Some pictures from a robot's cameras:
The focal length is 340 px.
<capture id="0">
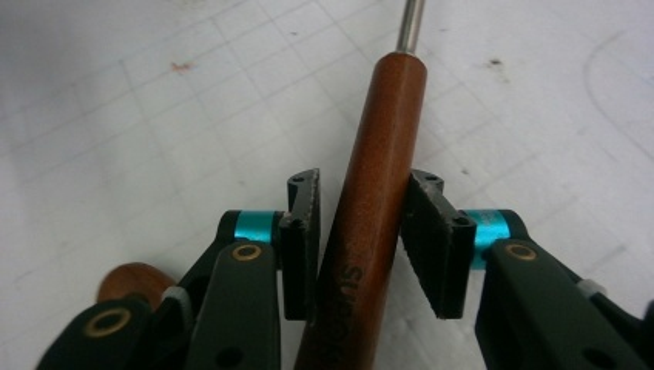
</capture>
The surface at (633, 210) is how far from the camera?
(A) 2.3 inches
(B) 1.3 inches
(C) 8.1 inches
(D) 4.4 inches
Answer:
(D)
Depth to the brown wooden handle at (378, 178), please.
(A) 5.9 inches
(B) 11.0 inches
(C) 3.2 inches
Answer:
(C)
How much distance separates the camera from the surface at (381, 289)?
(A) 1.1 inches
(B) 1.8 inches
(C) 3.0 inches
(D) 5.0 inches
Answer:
(C)
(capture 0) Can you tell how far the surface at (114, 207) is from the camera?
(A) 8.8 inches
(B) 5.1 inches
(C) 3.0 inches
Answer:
(B)
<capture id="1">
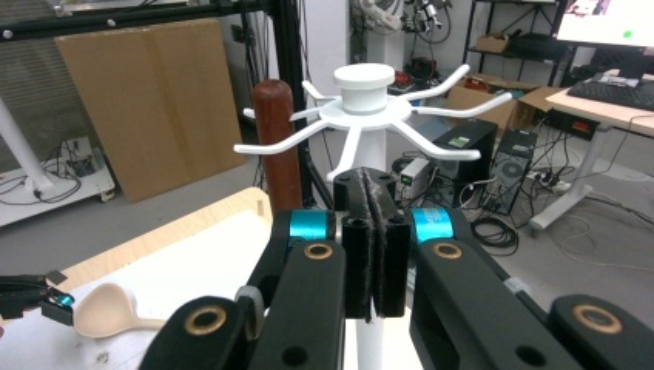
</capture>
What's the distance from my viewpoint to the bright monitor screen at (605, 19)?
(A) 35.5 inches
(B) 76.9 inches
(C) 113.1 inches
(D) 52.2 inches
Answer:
(D)
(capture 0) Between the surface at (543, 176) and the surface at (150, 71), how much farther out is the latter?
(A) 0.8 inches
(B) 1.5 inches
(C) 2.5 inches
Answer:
(B)
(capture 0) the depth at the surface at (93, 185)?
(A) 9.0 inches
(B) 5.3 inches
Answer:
(B)
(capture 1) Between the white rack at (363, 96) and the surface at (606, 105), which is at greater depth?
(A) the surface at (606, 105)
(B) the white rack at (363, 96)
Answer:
(A)
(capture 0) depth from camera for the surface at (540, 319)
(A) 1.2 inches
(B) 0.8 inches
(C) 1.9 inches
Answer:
(C)
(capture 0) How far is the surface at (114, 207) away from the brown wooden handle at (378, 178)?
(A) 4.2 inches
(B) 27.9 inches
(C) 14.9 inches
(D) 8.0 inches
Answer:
(A)
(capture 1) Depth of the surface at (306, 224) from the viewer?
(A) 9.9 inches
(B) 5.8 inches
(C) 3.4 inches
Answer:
(C)
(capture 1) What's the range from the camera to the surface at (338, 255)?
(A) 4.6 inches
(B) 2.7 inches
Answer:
(B)
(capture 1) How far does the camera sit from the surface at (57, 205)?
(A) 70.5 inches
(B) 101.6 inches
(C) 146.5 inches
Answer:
(A)
